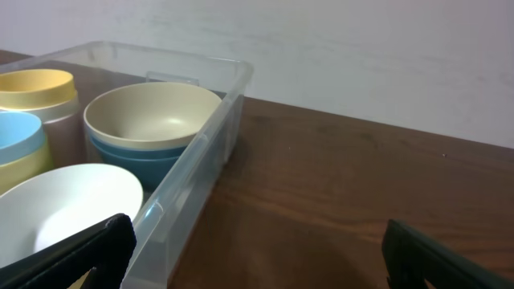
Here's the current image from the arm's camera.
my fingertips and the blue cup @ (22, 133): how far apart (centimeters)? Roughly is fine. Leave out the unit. 28
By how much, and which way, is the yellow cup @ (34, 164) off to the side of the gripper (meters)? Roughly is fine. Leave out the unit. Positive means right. -0.21
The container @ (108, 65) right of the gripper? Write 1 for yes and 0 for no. 0
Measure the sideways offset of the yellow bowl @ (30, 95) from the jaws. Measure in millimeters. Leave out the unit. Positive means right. -232
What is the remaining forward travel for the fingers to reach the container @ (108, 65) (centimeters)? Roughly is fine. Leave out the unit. 36
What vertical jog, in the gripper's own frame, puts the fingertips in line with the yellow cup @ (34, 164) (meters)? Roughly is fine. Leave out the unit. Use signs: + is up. -0.05
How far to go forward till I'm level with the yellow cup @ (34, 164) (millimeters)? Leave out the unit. 145
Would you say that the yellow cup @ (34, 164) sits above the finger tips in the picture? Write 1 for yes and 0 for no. 1
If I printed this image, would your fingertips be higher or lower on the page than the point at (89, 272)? higher
